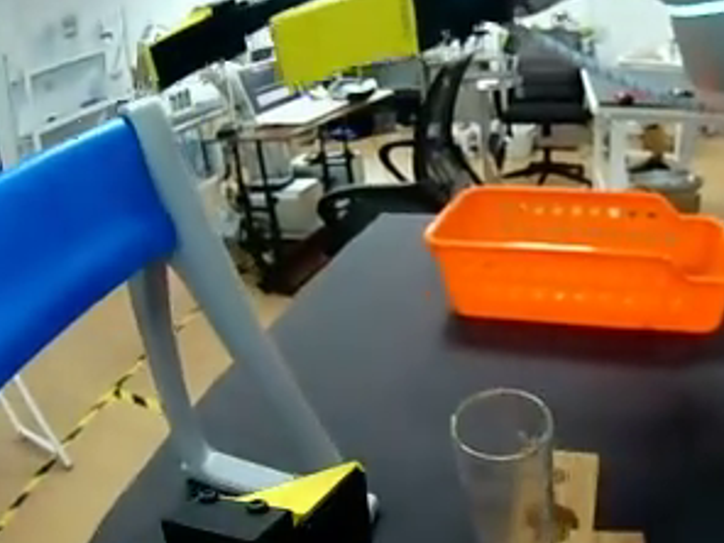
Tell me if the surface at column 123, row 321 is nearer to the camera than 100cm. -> no
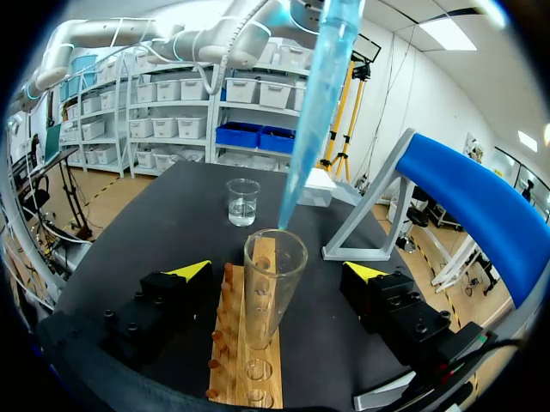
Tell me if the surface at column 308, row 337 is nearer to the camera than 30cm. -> yes
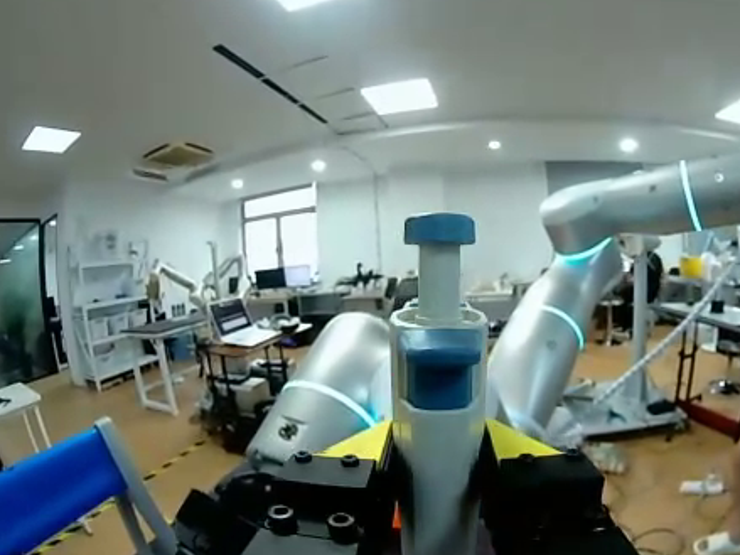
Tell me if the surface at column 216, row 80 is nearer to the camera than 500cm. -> yes
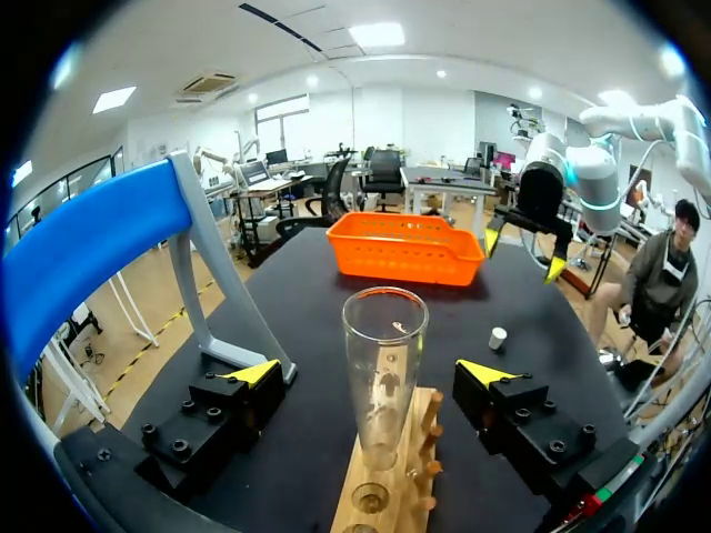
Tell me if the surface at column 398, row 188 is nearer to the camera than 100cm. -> no
